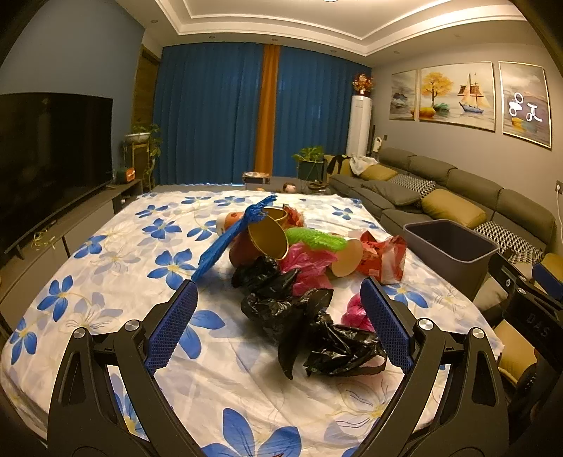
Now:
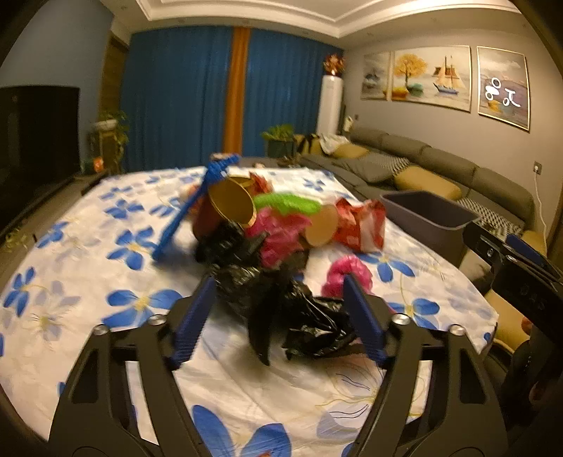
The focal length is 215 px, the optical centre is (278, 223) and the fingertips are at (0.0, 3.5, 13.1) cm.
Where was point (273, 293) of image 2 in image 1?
[301, 321]
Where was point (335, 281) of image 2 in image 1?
[353, 312]
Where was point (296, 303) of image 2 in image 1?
[319, 330]
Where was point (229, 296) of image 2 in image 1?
[265, 322]
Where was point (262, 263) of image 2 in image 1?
[293, 293]
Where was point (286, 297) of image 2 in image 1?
[311, 324]
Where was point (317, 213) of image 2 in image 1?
[343, 249]
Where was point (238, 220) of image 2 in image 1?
[274, 256]
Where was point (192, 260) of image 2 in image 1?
[229, 285]
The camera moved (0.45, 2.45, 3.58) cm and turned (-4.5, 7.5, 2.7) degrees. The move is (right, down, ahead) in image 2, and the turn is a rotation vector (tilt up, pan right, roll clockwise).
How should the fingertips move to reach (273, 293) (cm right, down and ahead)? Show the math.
Match in image 1: (301, 321)
Lens distortion: small
With the camera's turn undone = (301, 321) rotated by (4.5, -7.5, -2.7) degrees = (277, 300)
Shift in y = 300 - 293 = 7 px, too small to triangulate
Estimated depth ≈ 14.2 cm
Right of the camera ≈ -0.4 cm
Down from the camera ≈ 4.8 cm
From the fingertips = (right, down, depth) - fingertips = (-0.4, 4.8, 14.2) - (0.0, 3.5, 13.1) = (-0.4, 1.3, 1.1) cm
Between the fingers? maybe
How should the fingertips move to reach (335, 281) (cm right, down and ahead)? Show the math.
Match in image 1: (353, 312)
Lens distortion: too large to triangulate
Estimated depth ≈ 21.1 cm
Right of the camera ≈ 5.9 cm
Down from the camera ≈ 6.0 cm
From the fingertips = (right, down, depth) - fingertips = (5.9, 6.0, 21.1) - (0.0, 3.5, 13.1) = (5.9, 2.5, 8.0) cm
Between the fingers? no
